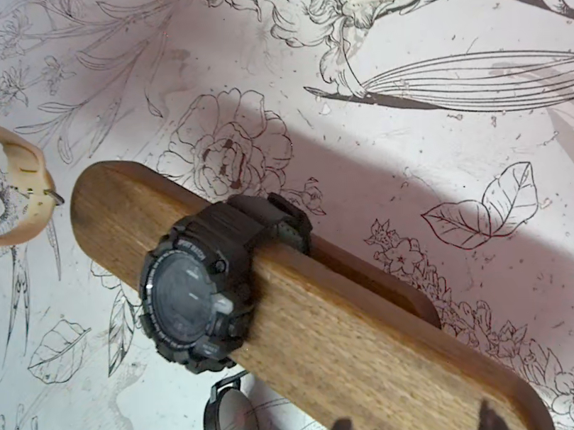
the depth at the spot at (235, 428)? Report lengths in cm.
28.2 cm
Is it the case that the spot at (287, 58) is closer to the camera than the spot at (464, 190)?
no
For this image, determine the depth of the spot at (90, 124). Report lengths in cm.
43.0 cm
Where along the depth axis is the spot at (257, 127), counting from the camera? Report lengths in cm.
34.0 cm
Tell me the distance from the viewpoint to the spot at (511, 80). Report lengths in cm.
24.6 cm
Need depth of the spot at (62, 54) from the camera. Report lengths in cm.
46.6 cm
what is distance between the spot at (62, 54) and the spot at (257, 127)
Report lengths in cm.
22.2 cm
